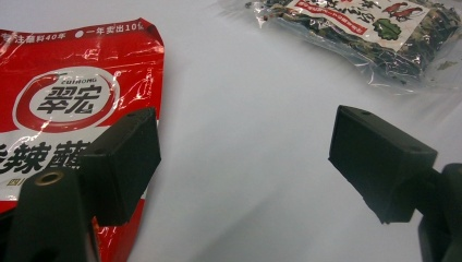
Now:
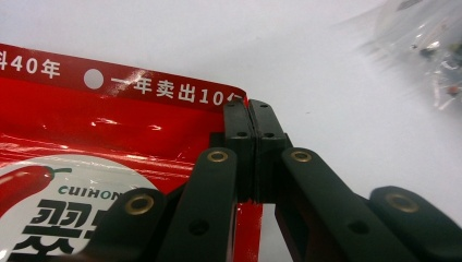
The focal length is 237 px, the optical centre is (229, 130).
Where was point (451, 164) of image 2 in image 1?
[274, 51]
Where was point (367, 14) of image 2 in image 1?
[221, 0]
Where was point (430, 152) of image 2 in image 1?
[262, 48]
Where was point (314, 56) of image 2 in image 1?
[191, 22]
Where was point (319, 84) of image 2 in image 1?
[195, 33]
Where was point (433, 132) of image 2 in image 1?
[263, 40]
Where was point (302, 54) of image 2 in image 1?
[184, 23]
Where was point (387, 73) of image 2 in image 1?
[234, 21]
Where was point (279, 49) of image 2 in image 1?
[171, 23]
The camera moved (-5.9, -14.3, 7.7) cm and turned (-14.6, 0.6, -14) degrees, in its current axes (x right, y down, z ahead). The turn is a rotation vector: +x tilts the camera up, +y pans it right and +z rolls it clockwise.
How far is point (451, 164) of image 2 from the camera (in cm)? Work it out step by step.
Same point in image 1: (274, 51)
Lens distortion: small
Corrected for the turn = (274, 51) rotated by (14.6, -0.6, 14) degrees = (305, -8)
Shift in y = -8 - 164 = -172 px
Pixels from centre = -8 - 130 = -138 px
Depth = (focal length · move down - pixels from centre · move ahead) / shift = (237 · (-14.3) - (-138) · 7.7) / (-172) = (-3389.1 - (-1062.6)) / (-172) = -2326.5 / (-172) = 13.5 cm
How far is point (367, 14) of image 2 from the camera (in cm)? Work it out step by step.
Same point in image 1: (221, 0)
Lens distortion: small
Corrected for the turn = (221, 0) rotated by (14.6, -0.6, 14) degrees = (263, -91)
Shift in y = -91 - 14 = -105 px
Pixels from centre = -91 - 130 = -221 px
Depth = (focal length · move down - pixels from centre · move ahead) / shift = (237 · (-14.3) - (-221) · 7.7) / (-105) = (-3389.1 - (-1701.7)) / (-105) = -1687.4 / (-105) = 16.1 cm
